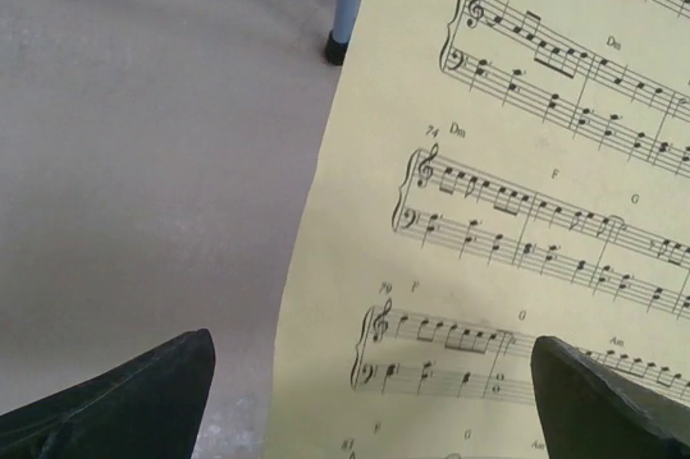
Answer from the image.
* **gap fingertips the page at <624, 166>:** 93mm.
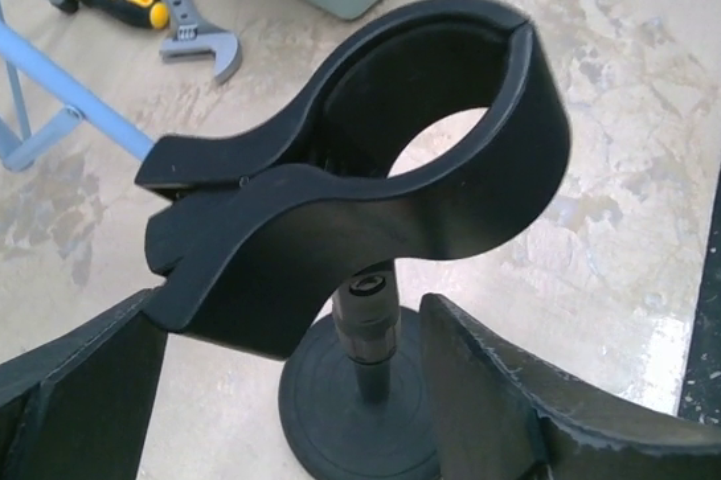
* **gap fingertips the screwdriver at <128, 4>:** 425mm.
